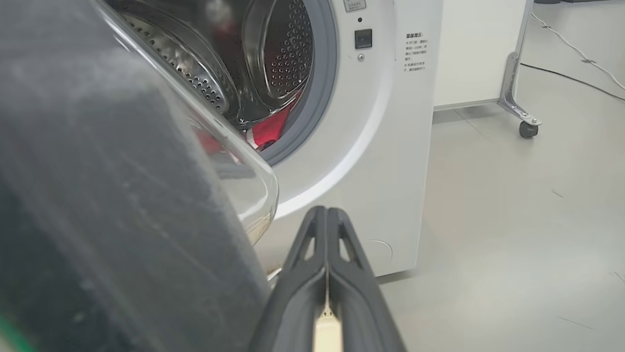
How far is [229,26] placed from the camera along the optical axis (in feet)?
2.306

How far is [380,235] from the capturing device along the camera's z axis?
1.914ft

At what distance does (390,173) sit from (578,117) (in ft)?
3.663

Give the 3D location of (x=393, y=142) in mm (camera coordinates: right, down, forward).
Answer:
(115, -47, 478)

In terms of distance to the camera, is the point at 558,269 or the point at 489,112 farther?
the point at 489,112

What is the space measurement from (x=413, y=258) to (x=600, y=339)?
1.116 ft

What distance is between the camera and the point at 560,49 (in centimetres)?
185.0

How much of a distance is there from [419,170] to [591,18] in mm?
2979

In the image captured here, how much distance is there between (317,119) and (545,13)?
3.140 metres

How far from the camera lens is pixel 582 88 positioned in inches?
54.52

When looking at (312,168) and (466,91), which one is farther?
(466,91)

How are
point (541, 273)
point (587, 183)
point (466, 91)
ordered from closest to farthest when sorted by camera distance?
point (541, 273), point (587, 183), point (466, 91)

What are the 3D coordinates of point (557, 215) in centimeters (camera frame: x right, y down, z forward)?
(60.3, 9.9, 77.9)

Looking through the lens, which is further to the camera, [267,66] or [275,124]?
[267,66]

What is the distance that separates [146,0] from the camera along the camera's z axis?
0.654 m

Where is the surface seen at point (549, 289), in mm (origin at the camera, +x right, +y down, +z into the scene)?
(463, 223, 613)

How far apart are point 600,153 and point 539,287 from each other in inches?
25.48

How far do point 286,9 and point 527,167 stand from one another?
806 millimetres

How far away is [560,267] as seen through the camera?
653 millimetres

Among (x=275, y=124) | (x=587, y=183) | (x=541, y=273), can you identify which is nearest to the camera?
(x=275, y=124)

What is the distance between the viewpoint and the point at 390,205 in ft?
1.792

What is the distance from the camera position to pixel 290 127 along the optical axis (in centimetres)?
45.9

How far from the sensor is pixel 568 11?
266.6cm
